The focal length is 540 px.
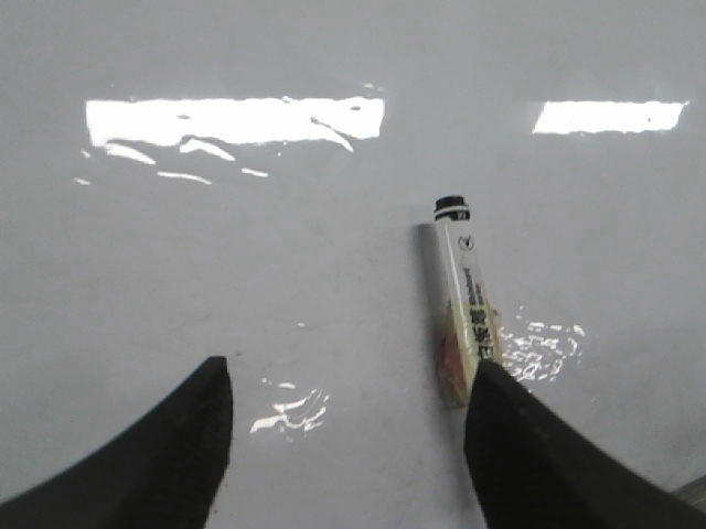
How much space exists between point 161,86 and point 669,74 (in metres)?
0.322

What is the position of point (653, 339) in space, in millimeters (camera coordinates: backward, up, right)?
(-295, -52, 161)

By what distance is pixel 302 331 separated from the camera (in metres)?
0.209

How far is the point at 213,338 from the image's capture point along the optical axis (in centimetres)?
19.5

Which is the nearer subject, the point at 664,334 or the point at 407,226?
the point at 407,226

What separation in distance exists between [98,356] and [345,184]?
115 millimetres

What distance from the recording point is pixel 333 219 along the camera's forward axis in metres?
0.226

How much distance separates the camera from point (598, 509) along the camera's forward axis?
66mm

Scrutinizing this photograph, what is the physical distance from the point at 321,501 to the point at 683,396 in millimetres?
214

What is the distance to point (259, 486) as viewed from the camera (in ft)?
0.616

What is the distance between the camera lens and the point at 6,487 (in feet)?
0.521

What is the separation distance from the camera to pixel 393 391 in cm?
21.7

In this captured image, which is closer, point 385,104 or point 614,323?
point 385,104

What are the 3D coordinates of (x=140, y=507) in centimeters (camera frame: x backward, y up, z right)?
(-6.6, -3.2, -2.6)

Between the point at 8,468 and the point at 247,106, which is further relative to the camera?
the point at 247,106

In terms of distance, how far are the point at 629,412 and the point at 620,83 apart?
0.635 ft

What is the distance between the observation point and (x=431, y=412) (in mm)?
222

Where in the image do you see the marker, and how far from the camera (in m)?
(462, 291), 0.219 m
